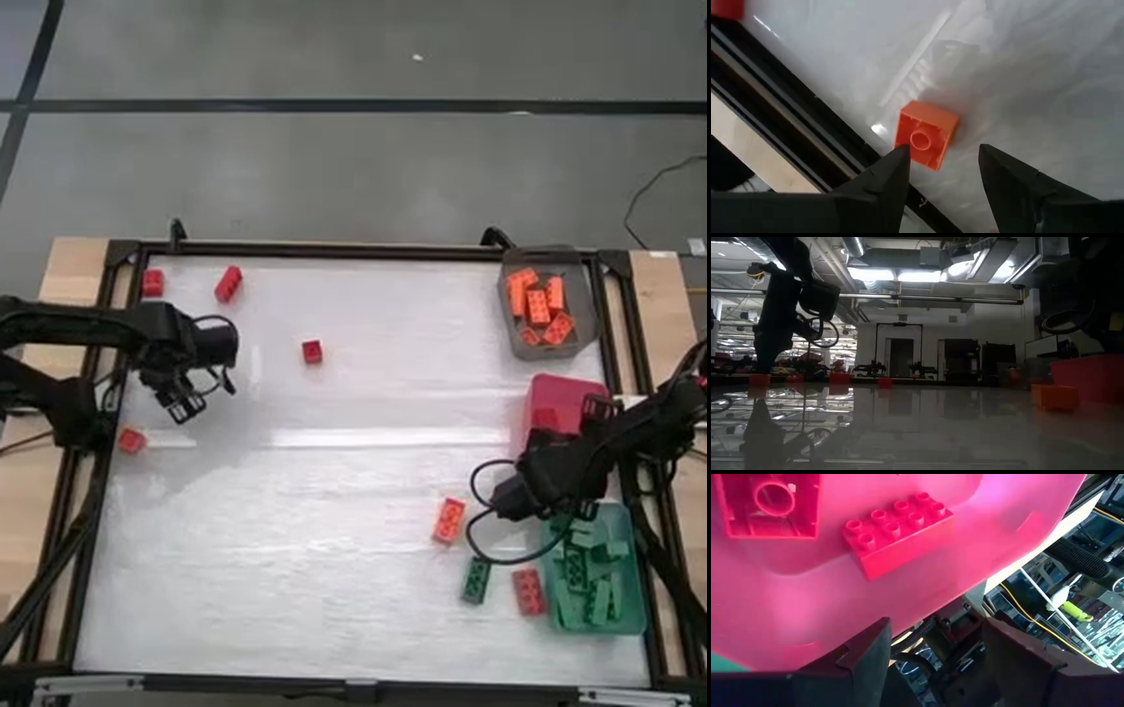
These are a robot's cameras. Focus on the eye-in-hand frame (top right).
Input: From the camera's point of view, which is nearer: point <908, 150> or the orange block at <926, 134>?
Output: point <908, 150>
Input: camera to point <864, 112> distance pls
In cm, please. Leave out the unit.
Output: 16.7
Input: which one is more distant point <727, 137> or point <1087, 26>
Output: point <727, 137>
Input: More than 22 cm between the camera and point <976, 133>? (yes/no)
Output: no
Input: What depth does the camera see point <984, 16> at (cm)? Leave out the unit.
Output: 10.9
Input: I need the actual distance from the orange block at <926, 134> to point <984, 16>, not the on-screen one. In cm, please. Leave out the unit.
Output: 7.2
